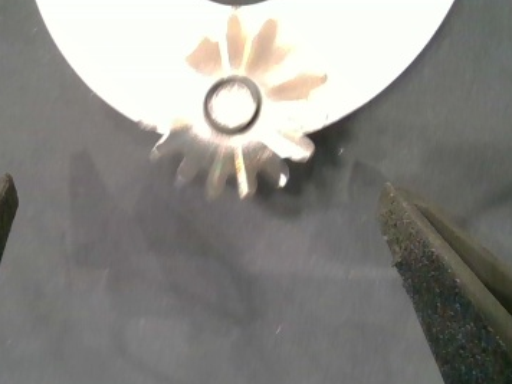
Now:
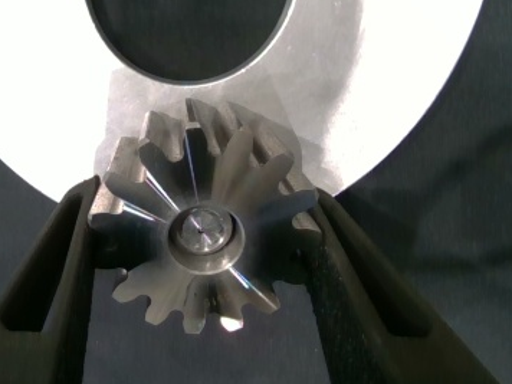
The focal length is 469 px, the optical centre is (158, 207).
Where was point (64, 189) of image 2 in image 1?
[134, 105]
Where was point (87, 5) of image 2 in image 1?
out of view
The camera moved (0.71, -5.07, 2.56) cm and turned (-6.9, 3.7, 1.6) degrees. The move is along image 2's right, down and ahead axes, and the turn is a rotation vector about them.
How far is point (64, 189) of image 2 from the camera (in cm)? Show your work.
Match in image 1: (134, 105)
Lens distortion: small
Corrected for the turn = (134, 105) rotated by (6.9, -3.7, -1.6) degrees = (98, 44)
Parallax in y = 44 − 189 = -145 px
Pixels from centre = 44 − 207 = -163 px
Depth = (focal length × move down − pixels from centre × move ahead) ÷ parallax = (469 × (-5.07) − (-163) × 2.56) ÷ (-145) = (-2377.83 − (-417.28)) ÷ (-145) = -1960.55 ÷ (-145) = 13.5 cm
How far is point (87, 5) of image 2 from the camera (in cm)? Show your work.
Match in image 1: out of view, so can't triangulate
Depth by eye ≈ 11.9 cm
